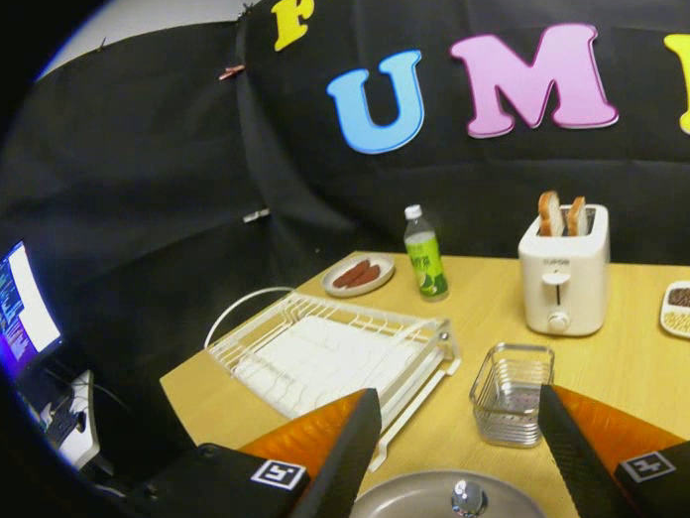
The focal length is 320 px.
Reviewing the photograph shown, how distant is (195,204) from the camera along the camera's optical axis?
1.04 metres

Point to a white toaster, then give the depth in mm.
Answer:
(563, 275), 332 mm

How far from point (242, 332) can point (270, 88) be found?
959 millimetres

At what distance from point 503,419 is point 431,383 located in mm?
144

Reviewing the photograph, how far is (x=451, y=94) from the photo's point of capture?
64.1 centimetres

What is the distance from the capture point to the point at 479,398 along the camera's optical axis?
10.48 inches

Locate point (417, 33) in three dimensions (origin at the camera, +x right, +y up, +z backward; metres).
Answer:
(0.112, 0.647, -0.615)

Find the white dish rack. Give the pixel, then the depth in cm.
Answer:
[334, 355], 53.1 cm

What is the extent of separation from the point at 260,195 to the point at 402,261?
65.5 centimetres

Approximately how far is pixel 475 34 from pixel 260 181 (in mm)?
913

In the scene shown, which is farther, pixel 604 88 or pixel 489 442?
pixel 604 88

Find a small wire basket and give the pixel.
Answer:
(512,394)

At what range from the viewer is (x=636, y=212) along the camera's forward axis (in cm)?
47.3

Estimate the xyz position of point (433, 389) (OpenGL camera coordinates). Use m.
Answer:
(0.106, -0.199, -0.386)

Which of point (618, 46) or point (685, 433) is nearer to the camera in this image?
point (685, 433)

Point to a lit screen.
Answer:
(21, 306)

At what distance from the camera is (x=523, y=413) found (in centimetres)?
23.0

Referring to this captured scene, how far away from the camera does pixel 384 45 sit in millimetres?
687

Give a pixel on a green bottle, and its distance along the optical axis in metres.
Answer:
(424,257), 0.580 metres

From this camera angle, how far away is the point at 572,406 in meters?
0.09

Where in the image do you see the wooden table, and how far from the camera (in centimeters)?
(659, 369), 23.0 centimeters

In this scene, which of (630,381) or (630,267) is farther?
(630,267)

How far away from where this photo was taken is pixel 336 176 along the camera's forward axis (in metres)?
0.98
